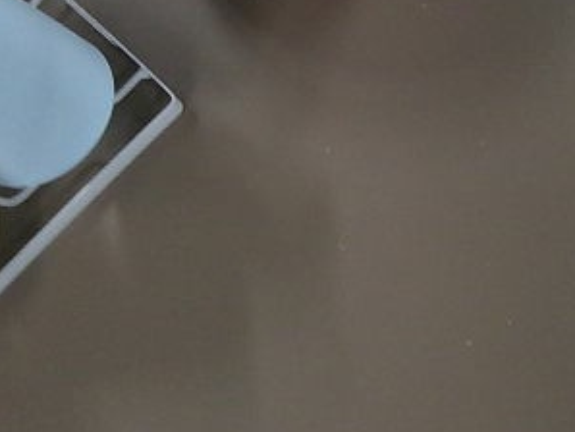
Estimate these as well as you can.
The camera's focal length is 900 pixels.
The photo places the spot at pixel (53, 311) at a depth of 478 millimeters.
The distance from the camera to the spot at pixel (265, 20) is 484 millimeters.
Going straight from the spot at pixel (290, 280) to the spot at pixel (332, 259) covers 24 millimeters.
